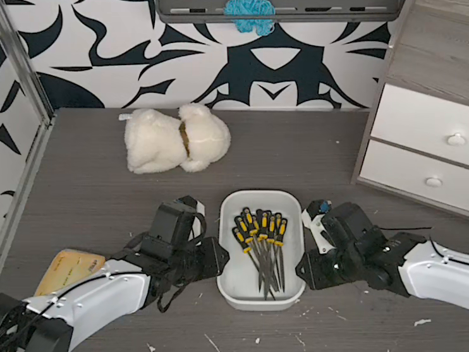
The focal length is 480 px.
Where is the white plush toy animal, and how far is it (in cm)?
(155, 141), 101.0 cm
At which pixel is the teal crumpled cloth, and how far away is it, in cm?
(244, 4), 92.3 cm
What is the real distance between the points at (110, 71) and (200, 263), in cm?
60.2
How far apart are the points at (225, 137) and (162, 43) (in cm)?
27.1
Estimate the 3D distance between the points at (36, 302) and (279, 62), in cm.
81.5
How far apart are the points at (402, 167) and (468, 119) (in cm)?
17.2
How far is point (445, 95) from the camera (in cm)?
82.1
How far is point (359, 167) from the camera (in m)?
1.048
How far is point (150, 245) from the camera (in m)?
0.715
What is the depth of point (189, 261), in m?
0.771
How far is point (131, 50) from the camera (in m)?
1.132
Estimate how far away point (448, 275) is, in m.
0.571
